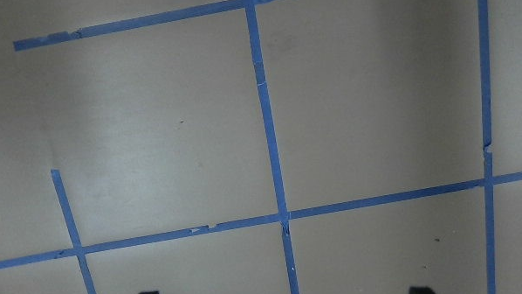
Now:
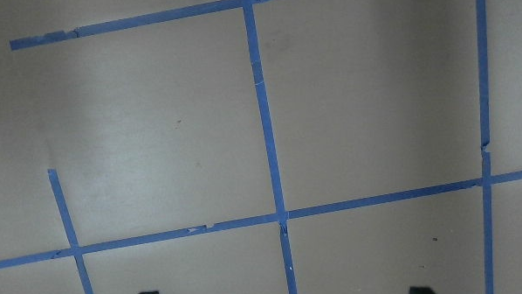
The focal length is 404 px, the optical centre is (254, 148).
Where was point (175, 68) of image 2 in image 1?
[178, 69]
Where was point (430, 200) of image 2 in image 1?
[432, 201]
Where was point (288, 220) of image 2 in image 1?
[290, 221]
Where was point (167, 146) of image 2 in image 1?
[169, 146]
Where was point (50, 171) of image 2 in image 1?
[53, 171]
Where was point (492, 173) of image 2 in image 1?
[494, 174]
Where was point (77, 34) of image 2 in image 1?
[80, 35]
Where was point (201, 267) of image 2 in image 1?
[203, 267]
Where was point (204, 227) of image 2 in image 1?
[207, 227]
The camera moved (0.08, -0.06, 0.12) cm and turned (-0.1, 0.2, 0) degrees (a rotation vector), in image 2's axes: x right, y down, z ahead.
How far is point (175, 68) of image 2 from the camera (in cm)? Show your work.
Match in image 1: (178, 69)
Lens distortion: small
Corrected for the turn = (178, 69) rotated by (0.1, -0.2, 0) degrees = (177, 68)
Disparity in x = 177 - 175 = 2 px, too small to triangulate
Estimated depth ≈ 42.7 cm
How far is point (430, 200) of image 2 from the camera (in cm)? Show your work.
Match in image 1: (432, 201)
Lens distortion: small
Corrected for the turn = (432, 201) rotated by (0.1, -0.2, 0) degrees = (430, 200)
Disparity in x = 430 - 430 = 0 px, too small to triangulate
Estimated depth ≈ 46.8 cm
